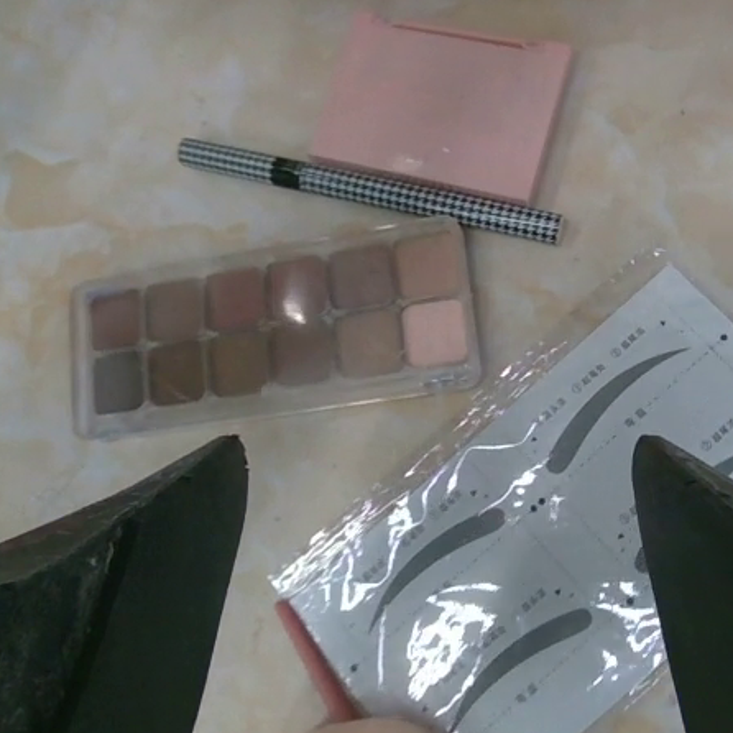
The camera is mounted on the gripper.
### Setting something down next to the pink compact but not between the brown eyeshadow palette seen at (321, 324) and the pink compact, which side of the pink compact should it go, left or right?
Right

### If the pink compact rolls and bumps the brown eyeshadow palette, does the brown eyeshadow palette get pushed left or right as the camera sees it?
Left

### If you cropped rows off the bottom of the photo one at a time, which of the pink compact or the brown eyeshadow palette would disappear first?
The brown eyeshadow palette

